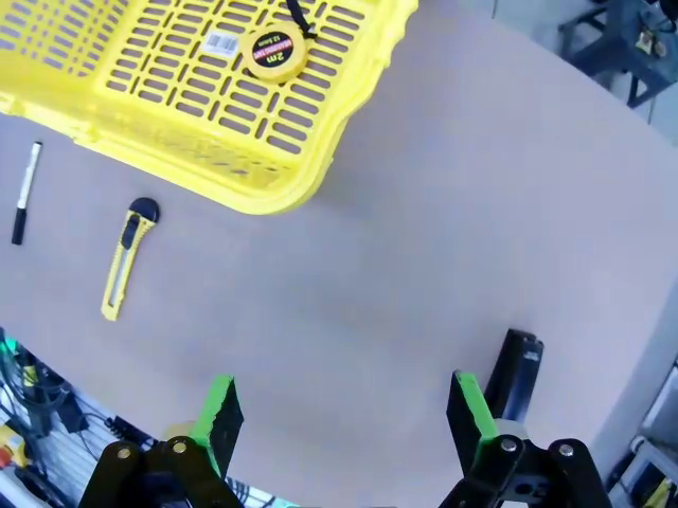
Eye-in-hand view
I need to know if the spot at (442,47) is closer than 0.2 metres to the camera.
No
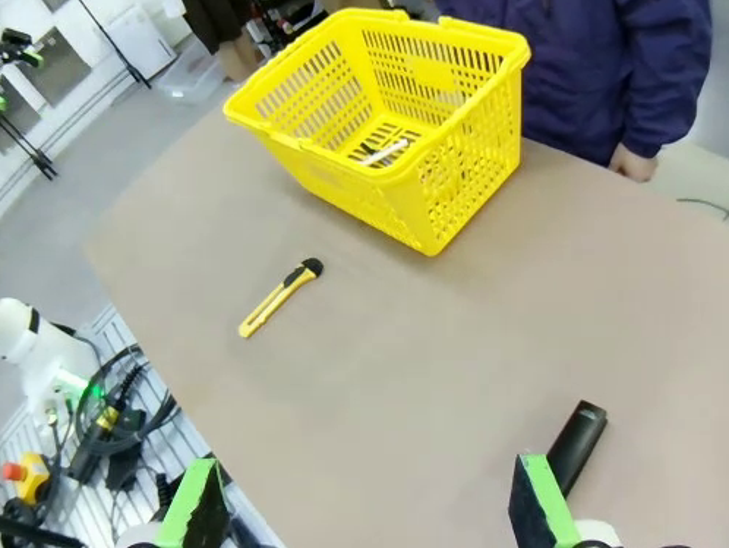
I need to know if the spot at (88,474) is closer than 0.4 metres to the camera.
No
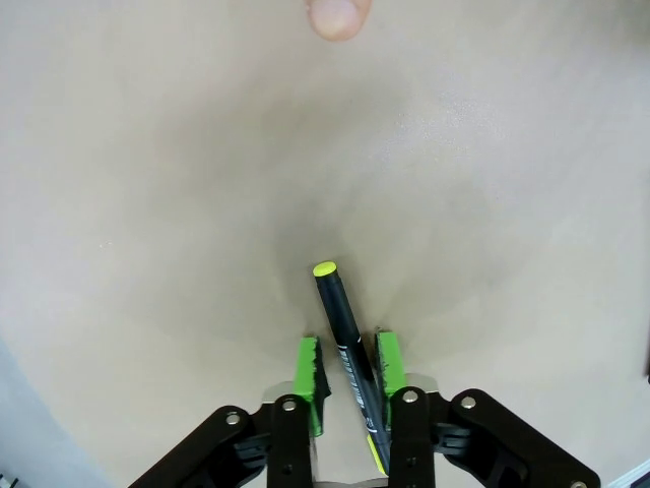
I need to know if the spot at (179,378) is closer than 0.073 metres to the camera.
No
